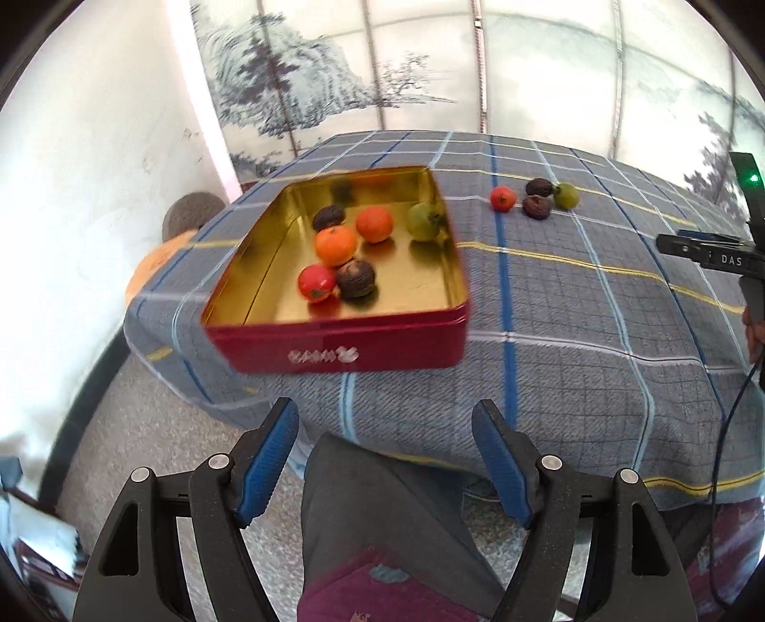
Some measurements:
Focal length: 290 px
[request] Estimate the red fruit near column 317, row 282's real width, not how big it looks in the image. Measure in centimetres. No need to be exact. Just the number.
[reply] 3
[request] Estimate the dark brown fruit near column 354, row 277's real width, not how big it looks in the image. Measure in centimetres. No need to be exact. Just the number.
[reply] 3
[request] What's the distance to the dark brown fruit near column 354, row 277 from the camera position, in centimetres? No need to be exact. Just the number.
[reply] 23
